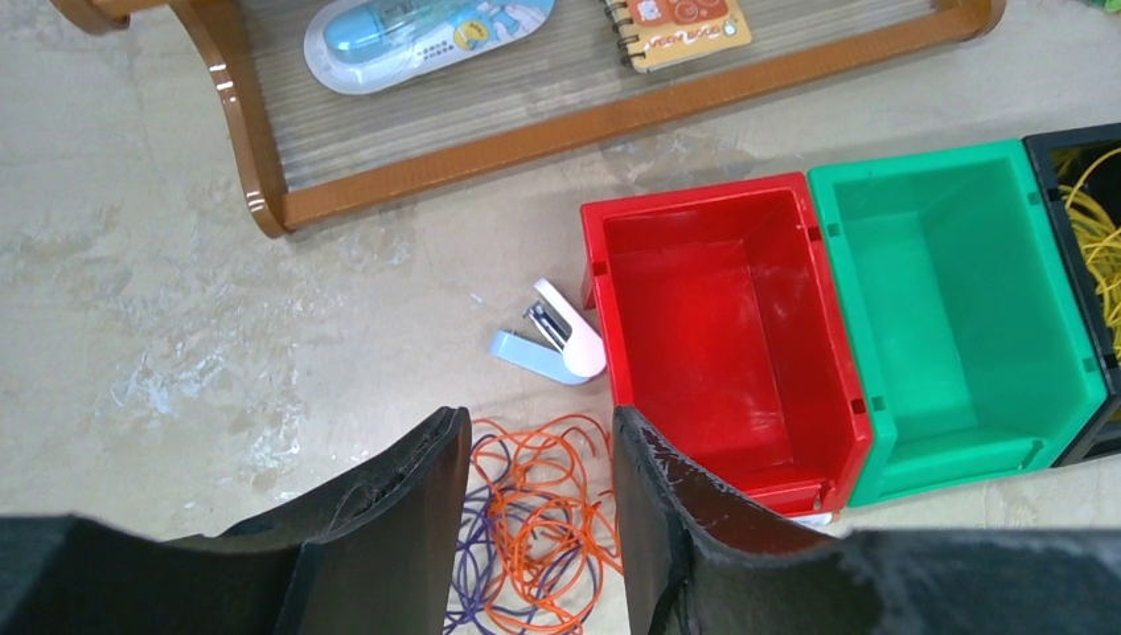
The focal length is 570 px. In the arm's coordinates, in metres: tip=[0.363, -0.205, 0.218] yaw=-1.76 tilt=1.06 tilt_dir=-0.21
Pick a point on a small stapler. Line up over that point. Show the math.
Small stapler: at (570, 363)
Spot straight below the gripper: (542, 438)
Error right in the image ≈ 0.015 m
Error up in the image ≈ 0.042 m
Image right, in the arm's axes = (cos(yaw), sin(yaw)) = (cos(-1.76), sin(-1.76)) = (-0.188, -0.982)
Image up, in the arm's axes = (-sin(yaw), cos(yaw)) = (0.982, -0.188)
Move = error right × image right + error up × image up = 0.015 × (-0.188, -0.982) + 0.042 × (0.982, -0.188) = (0.038, -0.023) m
Target = tip + move = (0.363, -0.205) + (0.038, -0.023) = (0.401, -0.228) m
Length of the move = √(0.038² + (-0.023)²) = 0.044 m
Already lined up (within 0.02 m)? 0.044 ≥ 0.02, so no
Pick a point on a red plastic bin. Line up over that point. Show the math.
Red plastic bin: at (710, 278)
Spot straight below the gripper: (542, 438)
Error right in the image ≈ 0.105 m
Error up in the image ≈ 0.100 m
Image right, in the arm's axes = (cos(yaw), sin(yaw)) = (cos(-1.76), sin(-1.76)) = (-0.188, -0.982)
Image up, in the arm's axes = (-sin(yaw), cos(yaw)) = (0.982, -0.188)
Move = error right × image right + error up × image up = 0.105 × (-0.188, -0.982) + 0.100 × (0.982, -0.188) = (0.078, -0.122) m
Target = tip + move = (0.363, -0.205) + (0.078, -0.122) = (0.441, -0.327) m
Length of the move = √(0.078² + (-0.122)²) = 0.145 m
Already lined up (within 0.02 m)? 0.145 ≥ 0.02, so no
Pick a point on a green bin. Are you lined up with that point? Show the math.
Green bin: at (982, 380)
Spot straight below the gripper: (542, 438)
Error right in the image ≈ 0.266 m
Error up in the image ≈ 0.034 m
Image right, in the arm's axes = (cos(yaw), sin(yaw)) = (cos(-1.76), sin(-1.76)) = (-0.188, -0.982)
Image up, in the arm's axes = (-sin(yaw), cos(yaw)) = (0.982, -0.188)
Move = error right × image right + error up × image up = 0.266 × (-0.188, -0.982) + 0.034 × (0.982, -0.188) = (-0.017, -0.268) m
Target = tip + move = (0.363, -0.205) + (-0.017, -0.268) = (0.346, -0.473) m
Length of the move = √((-0.017)² + (-0.268)²) = 0.269 m
Lined up (within 0.02 m)? 0.269 ≥ 0.02, so no
